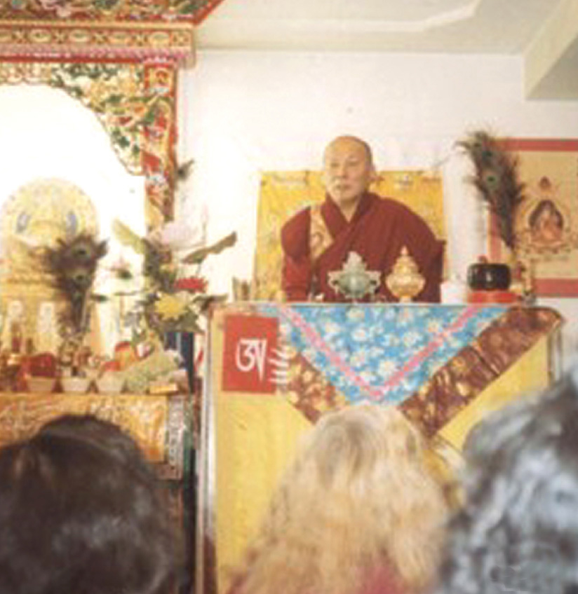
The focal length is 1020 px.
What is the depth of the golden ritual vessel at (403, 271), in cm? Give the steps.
Endpoints: (404, 246), (409, 302)
Physical span ~ 23.0 cm
Apparent span = sqrt((409 - 404)**2 + (302 - 246)**2) = 56 px
Distance from the camera = focal length * physical span / apparent span = 1020 * 23.0 / 56 = 418.9 cm
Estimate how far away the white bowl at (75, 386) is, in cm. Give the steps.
Endpoints: (61, 383), (89, 383)
Physical span ~ 11.3 cm
Apparent span = 89 - 61 = 28 px
Distance from the camera = focal length * physical span / apparent span = 1020 * 11.3 / 28 = 411.6 cm
